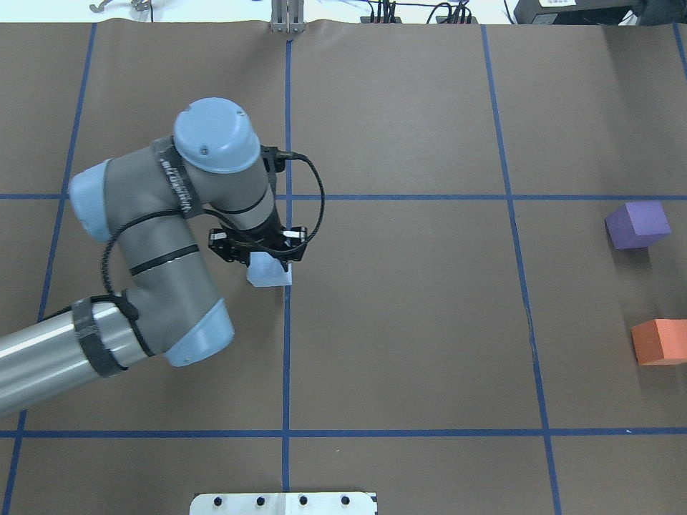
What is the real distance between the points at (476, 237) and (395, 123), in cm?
26.7
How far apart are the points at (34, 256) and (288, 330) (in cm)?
45.1
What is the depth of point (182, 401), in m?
0.77
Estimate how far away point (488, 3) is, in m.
1.21
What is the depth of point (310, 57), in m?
1.01
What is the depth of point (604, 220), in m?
0.89
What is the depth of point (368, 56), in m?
1.02
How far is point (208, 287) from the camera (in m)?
0.52
